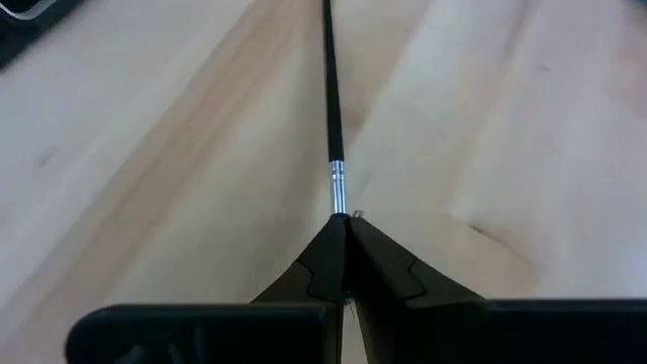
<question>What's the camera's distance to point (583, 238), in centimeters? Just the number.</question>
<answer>12.8</answer>
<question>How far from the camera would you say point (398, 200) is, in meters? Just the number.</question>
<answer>0.127</answer>
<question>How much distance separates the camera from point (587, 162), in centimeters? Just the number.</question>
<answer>14.0</answer>
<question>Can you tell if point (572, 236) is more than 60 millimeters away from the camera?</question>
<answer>Yep</answer>
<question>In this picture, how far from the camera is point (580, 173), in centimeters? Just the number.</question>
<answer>13.8</answer>
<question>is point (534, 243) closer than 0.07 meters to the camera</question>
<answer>Nope</answer>
